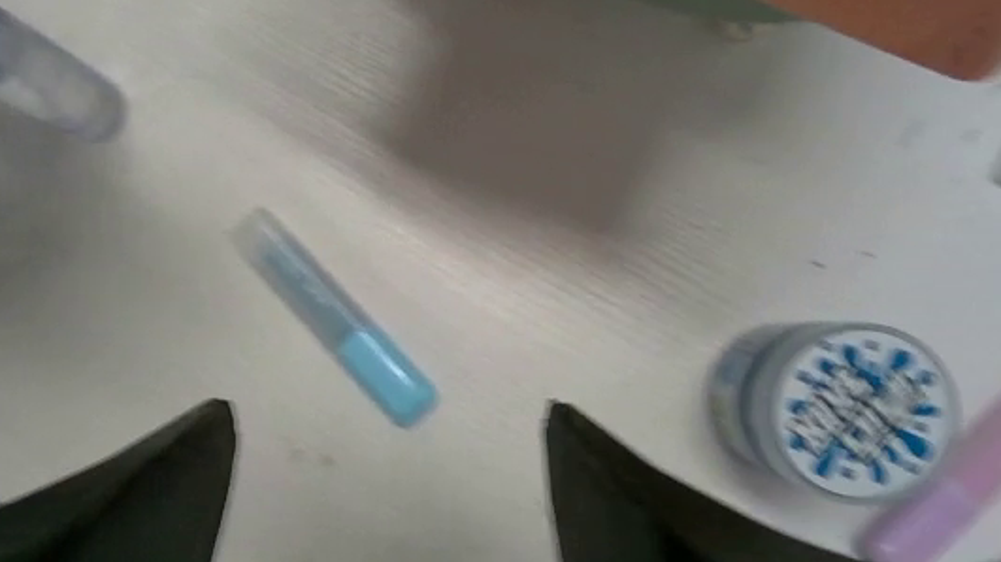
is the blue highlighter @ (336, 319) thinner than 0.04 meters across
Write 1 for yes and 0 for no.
1

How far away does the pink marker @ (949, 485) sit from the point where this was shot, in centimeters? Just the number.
30.7

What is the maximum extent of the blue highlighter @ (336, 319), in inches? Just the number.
4.8

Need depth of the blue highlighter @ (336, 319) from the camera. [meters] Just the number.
0.329

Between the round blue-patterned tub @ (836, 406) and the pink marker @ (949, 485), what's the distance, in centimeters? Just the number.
10.2

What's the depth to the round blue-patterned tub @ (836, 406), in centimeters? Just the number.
25.5

